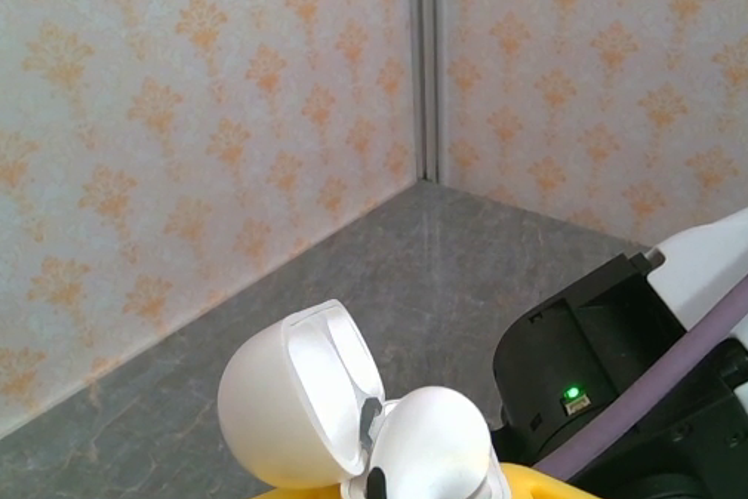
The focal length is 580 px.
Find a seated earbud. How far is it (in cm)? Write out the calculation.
Position in the image: (428, 462)
Edges: (377, 437), (487, 467)
Size in pixels = √((487 - 377)² + (467 - 437)²) = 114 px
Real size ≈ 1.4 cm
Distance from the camera = focal length × real size / size in pixels = 580 × 1.4 / 114 = 7.1 cm
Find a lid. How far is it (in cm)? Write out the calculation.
Position in the image: (296, 384)
Edges: (271, 326), (331, 483)
Size in pixels = √((331 - 271)² + (483 - 326)²) = 168 px
Real size ≈ 2.0 cm
Distance from the camera = focal length × real size / size in pixels = 580 × 2.0 / 168 = 6.9 cm
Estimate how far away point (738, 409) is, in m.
0.143
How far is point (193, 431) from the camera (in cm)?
51.6
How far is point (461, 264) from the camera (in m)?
0.717
